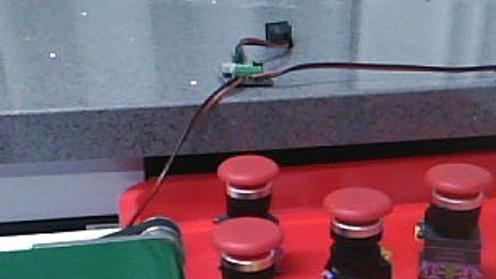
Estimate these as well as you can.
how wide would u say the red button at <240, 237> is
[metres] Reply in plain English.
My estimate is 0.036 m.
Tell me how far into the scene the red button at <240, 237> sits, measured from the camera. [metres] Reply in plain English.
The depth is 0.407 m.
